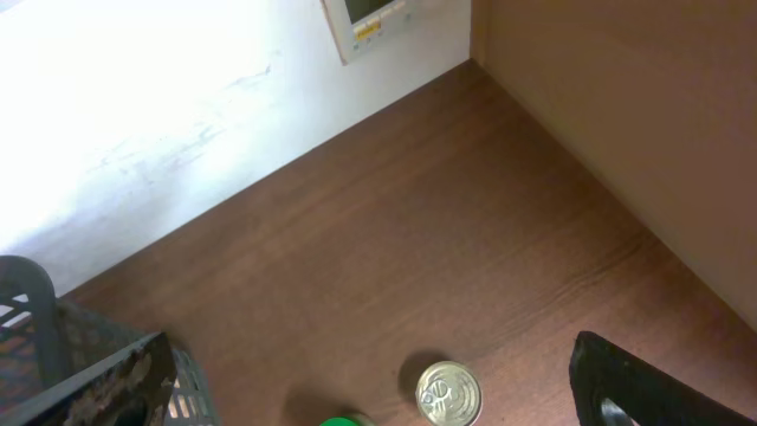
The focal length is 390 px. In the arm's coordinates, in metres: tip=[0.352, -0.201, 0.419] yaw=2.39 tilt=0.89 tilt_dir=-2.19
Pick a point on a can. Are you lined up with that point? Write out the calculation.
Can: at (447, 391)
Spot straight below the gripper: (430, 388)
Gap right in the image ≈ 0.020 m
Gap up in the image ≈ -0.003 m
Image right, in the arm's axes = (cos(yaw), sin(yaw)) = (cos(2.39), sin(2.39)) = (-0.731, 0.683)
Image up, in the arm's axes = (-sin(yaw), cos(yaw)) = (-0.683, -0.731)
Move = gap right × image right + gap up × image up = 0.020 × (-0.731, 0.683) + (-0.003) × (-0.683, -0.731) = (-0.013, 0.016) m
New position = tip + move = (0.352, -0.201) + (-0.013, 0.016) = (0.339, -0.185) m
Length of the move = √((-0.013)² + 0.016²) = 0.021 m
Lined up (within 0.02 m)? 0.021 ≥ 0.02, so no
